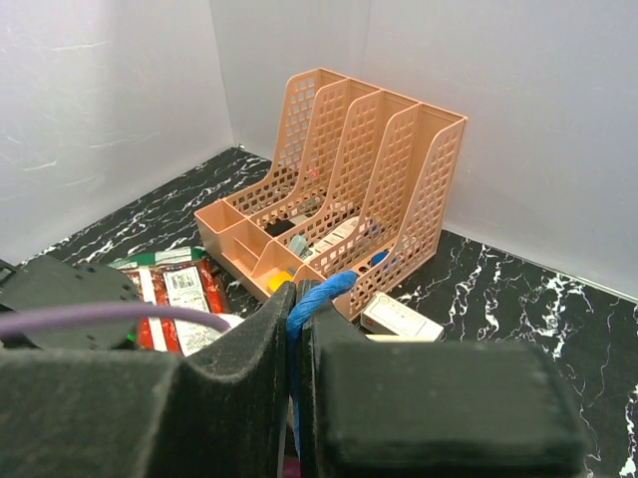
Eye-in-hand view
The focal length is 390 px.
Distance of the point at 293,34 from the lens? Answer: Somewhere near 32.0 inches.
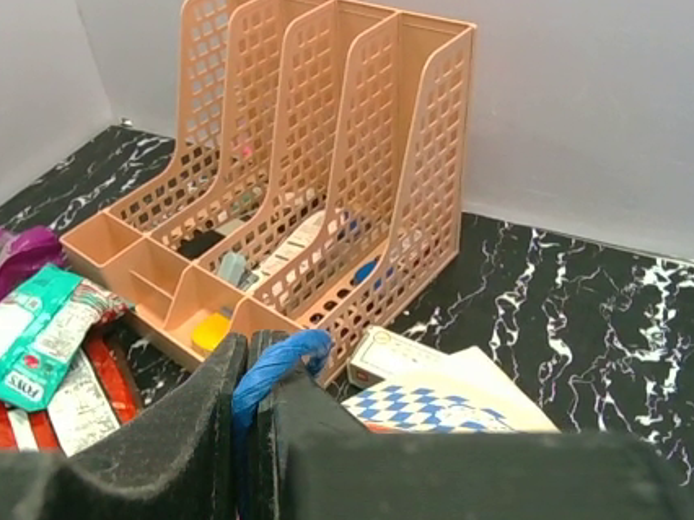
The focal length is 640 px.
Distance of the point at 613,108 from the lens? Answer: Somewhere near 27.6 inches.
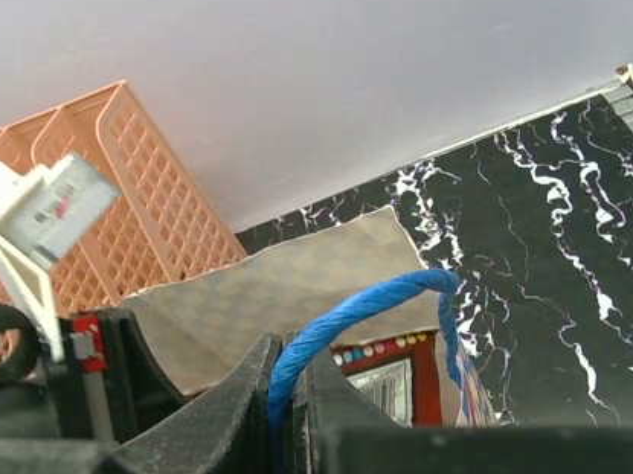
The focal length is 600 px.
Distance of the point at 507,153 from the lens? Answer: Somewhere near 27.9 inches.
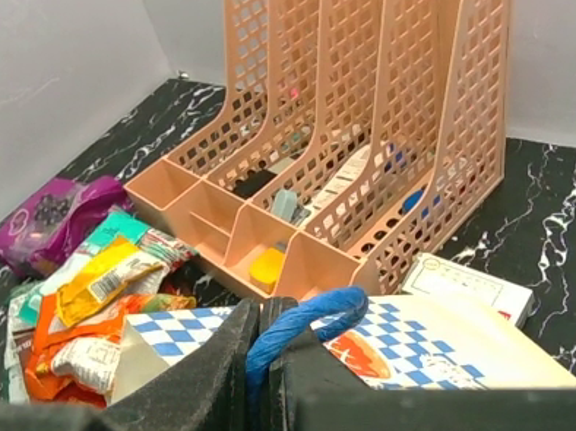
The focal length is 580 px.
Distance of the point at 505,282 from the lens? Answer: Somewhere near 21.3 inches.
